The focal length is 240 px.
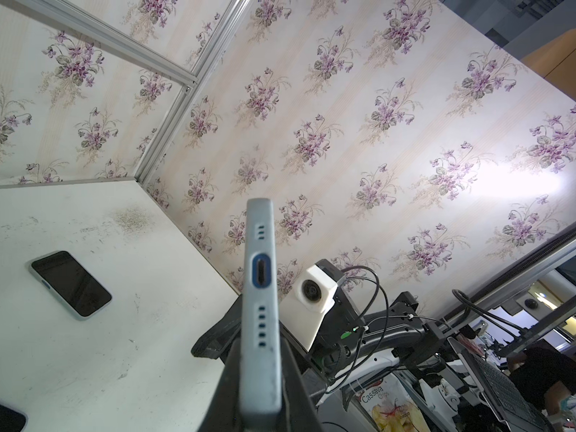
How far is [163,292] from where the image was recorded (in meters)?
0.59

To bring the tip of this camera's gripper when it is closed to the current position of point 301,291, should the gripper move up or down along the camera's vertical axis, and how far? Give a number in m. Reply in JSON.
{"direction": "down", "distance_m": 0.020}

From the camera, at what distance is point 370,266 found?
79.5 centimetres

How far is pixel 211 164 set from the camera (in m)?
0.84

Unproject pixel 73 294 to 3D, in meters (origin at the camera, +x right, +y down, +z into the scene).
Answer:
(-0.418, 0.143, 0.430)

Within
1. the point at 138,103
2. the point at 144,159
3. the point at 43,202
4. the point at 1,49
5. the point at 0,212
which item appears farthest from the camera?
the point at 144,159

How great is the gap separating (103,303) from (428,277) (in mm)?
840

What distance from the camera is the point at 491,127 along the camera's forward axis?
2.209 feet

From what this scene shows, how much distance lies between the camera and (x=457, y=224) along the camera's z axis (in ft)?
2.38

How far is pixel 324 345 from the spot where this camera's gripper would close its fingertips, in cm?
25.6

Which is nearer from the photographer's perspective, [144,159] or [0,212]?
[0,212]

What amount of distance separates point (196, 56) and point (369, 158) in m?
0.61

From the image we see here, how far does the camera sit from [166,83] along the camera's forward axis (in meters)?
0.71

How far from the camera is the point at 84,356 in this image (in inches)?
15.33

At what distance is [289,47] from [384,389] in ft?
3.46

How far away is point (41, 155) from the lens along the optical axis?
53.7 cm

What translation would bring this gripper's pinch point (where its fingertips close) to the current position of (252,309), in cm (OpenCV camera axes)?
(0.1, -2.4, -2.4)

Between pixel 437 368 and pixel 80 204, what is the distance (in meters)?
1.10

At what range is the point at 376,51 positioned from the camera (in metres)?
0.69

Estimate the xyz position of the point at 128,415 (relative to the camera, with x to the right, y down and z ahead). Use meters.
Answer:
(-0.270, 0.316, 0.385)

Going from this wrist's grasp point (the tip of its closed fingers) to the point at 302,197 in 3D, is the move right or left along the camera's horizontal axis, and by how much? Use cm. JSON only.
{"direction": "right", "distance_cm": 5.5}

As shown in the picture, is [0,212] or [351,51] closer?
[0,212]

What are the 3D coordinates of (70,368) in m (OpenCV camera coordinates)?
(-0.361, 0.236, 0.366)

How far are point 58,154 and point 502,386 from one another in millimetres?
1294

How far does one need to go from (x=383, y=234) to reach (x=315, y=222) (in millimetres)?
206

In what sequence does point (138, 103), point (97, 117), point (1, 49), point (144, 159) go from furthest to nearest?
point (144, 159), point (138, 103), point (97, 117), point (1, 49)
